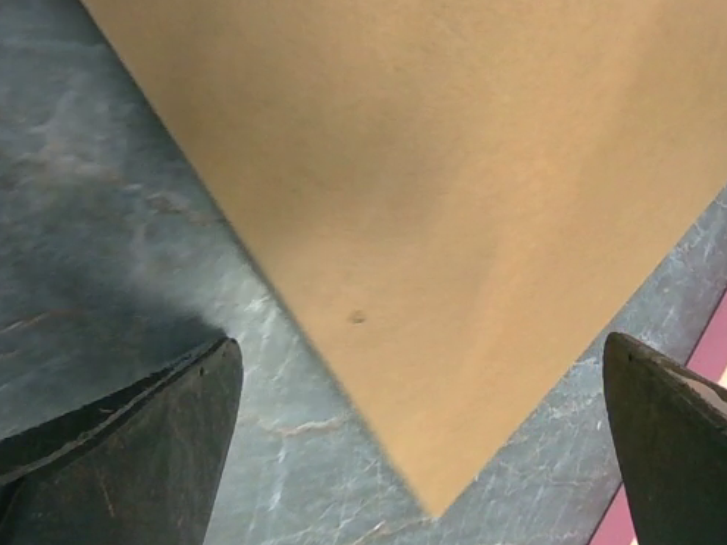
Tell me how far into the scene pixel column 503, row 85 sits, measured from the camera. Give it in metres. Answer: It's about 0.179 m away.
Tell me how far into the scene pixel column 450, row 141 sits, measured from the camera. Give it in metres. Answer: It's about 0.175 m away.
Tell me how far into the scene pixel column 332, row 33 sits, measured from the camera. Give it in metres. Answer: It's about 0.142 m away.
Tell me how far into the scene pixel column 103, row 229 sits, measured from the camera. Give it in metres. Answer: It's about 0.128 m away.
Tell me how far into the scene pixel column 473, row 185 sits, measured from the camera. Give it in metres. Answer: It's about 0.187 m away.
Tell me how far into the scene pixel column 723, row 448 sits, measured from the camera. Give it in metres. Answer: It's about 0.083 m away.
